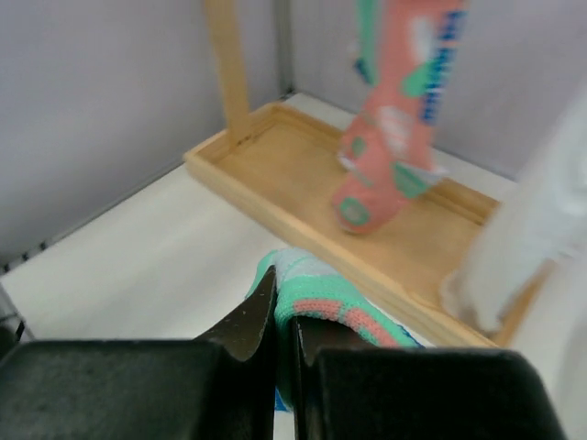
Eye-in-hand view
Q: Based on this photo, what's the distance between the mint-green sock at column 330, row 307 and point column 292, row 60?
A: 34.7 inches
Q: Checking: how far is point column 497, row 342 from point column 32, row 164?
A: 27.9 inches
Q: What's the depth to point column 292, row 60?
A: 34.2 inches
Q: Would point column 293, row 32 be farther from the viewpoint than the mint-green sock at column 330, row 307? Answer yes or no.
A: Yes
Q: Give me the depth of point column 443, row 192.
A: 22.9 inches
Q: Which is farther from the spot the photo was taken from, point column 310, row 313 or point column 497, row 342?
A: Point column 497, row 342
Q: Which object lies further away from the lens, point column 32, row 164 or point column 304, row 319?
A: Point column 32, row 164
Q: How far would I have to move to get from point column 293, row 32 to point column 443, row 192 in a straight line?
A: 20.4 inches
